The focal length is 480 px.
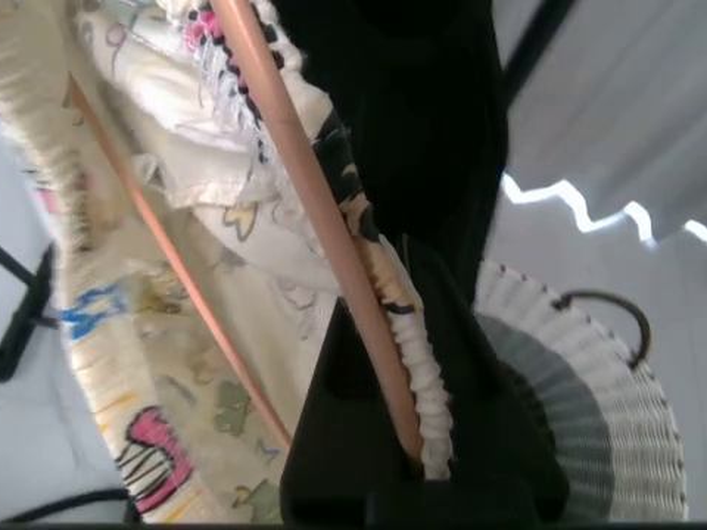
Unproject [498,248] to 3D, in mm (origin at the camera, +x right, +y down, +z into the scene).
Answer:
(384, -45, 1268)

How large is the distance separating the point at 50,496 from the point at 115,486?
0.118 metres

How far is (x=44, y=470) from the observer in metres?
0.927

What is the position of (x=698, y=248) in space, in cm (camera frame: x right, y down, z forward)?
(99.4, -4.9, 136.4)

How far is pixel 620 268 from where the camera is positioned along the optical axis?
1.303m

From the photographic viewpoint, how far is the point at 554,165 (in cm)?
129.2

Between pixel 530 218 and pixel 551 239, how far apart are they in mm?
79

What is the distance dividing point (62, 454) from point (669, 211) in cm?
160.5

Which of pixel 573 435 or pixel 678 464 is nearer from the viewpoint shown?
pixel 678 464

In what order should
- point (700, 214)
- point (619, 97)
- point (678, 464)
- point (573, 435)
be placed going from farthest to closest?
1. point (700, 214)
2. point (619, 97)
3. point (573, 435)
4. point (678, 464)

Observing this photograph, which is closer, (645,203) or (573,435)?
(573,435)

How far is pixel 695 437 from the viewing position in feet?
3.751

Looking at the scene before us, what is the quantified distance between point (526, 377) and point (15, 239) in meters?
1.167

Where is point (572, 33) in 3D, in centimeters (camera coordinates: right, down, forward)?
(42.5, -45.2, 92.2)

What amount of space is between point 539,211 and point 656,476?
31.73 inches

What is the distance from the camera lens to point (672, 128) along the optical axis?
1065 millimetres

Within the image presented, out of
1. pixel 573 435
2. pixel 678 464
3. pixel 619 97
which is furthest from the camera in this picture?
pixel 619 97

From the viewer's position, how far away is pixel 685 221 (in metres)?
1.353

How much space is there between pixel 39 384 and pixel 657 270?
5.100 ft

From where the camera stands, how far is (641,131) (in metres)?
1.100

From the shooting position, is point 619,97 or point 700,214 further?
point 700,214

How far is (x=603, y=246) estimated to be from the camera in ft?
4.335

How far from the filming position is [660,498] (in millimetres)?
663
